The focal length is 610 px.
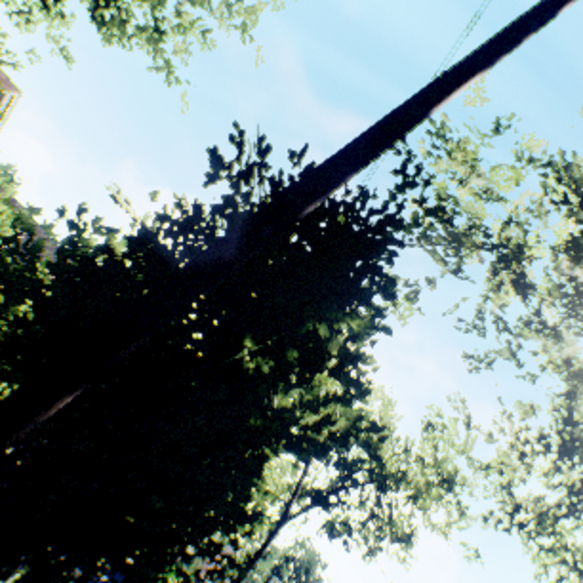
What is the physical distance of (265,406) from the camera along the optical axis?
5.67 m

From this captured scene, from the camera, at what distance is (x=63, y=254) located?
20.0ft

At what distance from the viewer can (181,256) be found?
5.57 metres

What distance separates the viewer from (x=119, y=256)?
6.06m

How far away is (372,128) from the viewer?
4171 mm

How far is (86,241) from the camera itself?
6.13m

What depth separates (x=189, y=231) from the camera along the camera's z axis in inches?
238

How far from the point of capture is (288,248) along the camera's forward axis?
6265 millimetres
